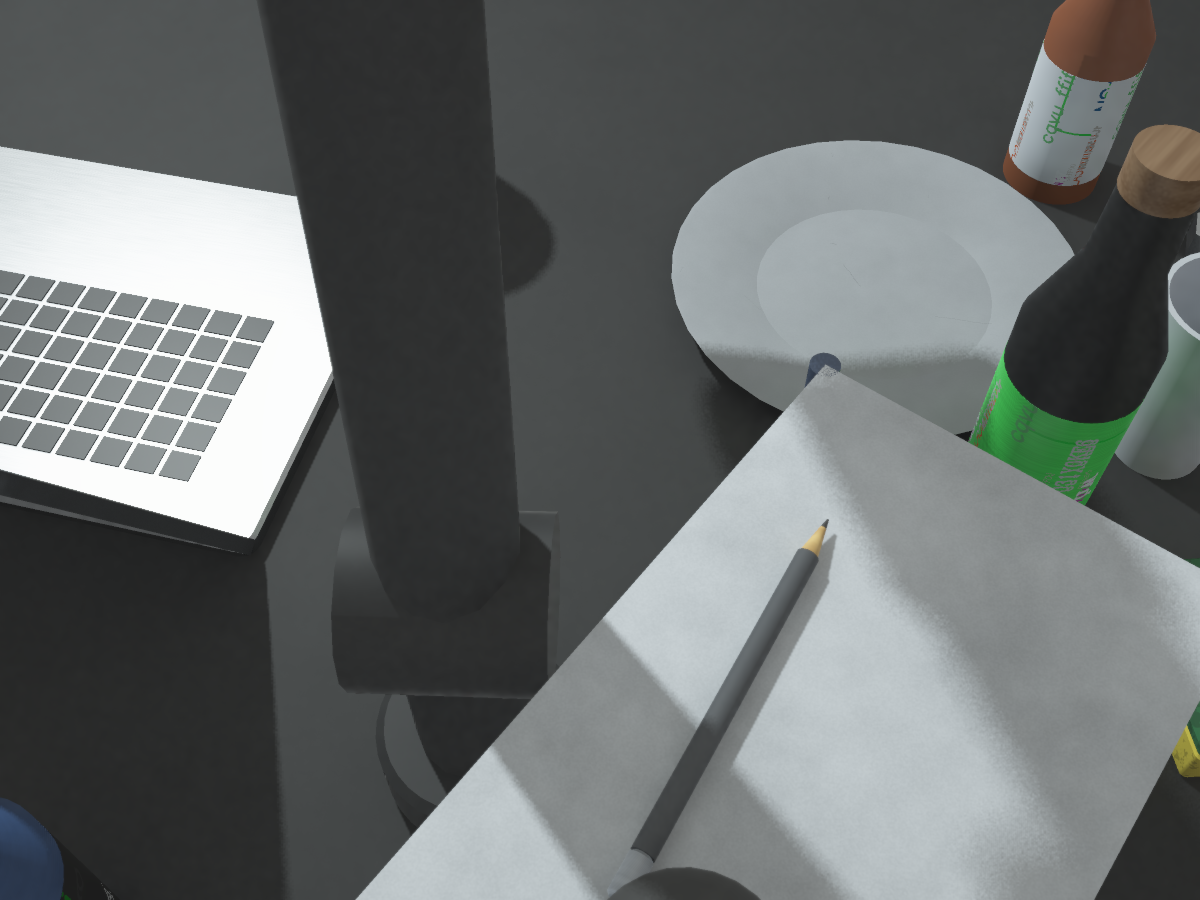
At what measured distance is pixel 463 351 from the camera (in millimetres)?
327

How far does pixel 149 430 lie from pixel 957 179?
1.595 ft

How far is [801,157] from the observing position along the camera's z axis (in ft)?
2.483

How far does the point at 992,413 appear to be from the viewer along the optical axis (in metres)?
0.543

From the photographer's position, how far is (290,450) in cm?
62.9

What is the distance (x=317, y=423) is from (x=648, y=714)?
330 mm

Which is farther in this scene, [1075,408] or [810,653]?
[1075,408]

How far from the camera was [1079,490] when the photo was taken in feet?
1.801

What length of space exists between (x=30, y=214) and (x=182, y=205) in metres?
0.089

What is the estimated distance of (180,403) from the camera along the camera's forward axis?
646 millimetres

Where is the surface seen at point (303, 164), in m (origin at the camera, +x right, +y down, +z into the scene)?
(-0.069, -0.067, 0.289)

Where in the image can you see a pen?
(719, 716)

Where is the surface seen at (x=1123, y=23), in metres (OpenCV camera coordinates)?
(0.280, -0.228, 0.660)

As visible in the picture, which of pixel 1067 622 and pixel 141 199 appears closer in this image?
pixel 1067 622

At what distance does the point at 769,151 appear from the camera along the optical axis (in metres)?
0.783

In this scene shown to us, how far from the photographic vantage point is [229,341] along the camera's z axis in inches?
26.49

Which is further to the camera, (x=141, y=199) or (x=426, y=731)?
(x=141, y=199)

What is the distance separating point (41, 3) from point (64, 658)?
0.539m
